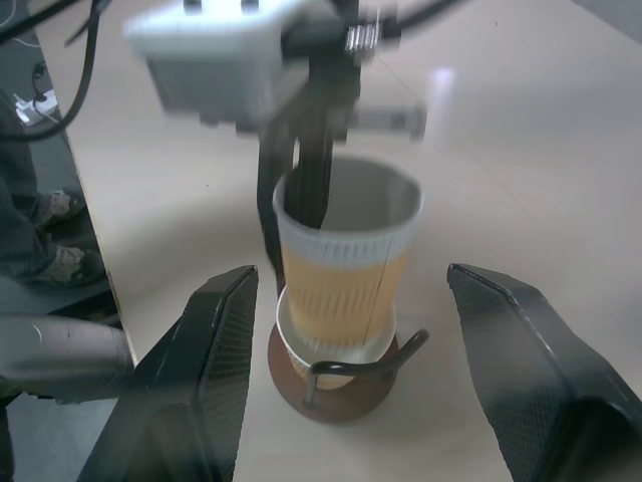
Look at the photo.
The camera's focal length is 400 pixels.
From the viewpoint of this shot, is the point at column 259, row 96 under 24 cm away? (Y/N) Y.
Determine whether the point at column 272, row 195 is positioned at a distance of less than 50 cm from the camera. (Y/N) Y.
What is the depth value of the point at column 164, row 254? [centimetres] 35.2 cm.
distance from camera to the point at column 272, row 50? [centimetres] 10.8 cm.
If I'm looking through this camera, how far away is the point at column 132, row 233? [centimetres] 36.0 cm.
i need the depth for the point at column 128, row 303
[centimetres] 32.5 cm.
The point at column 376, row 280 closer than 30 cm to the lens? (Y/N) Y.
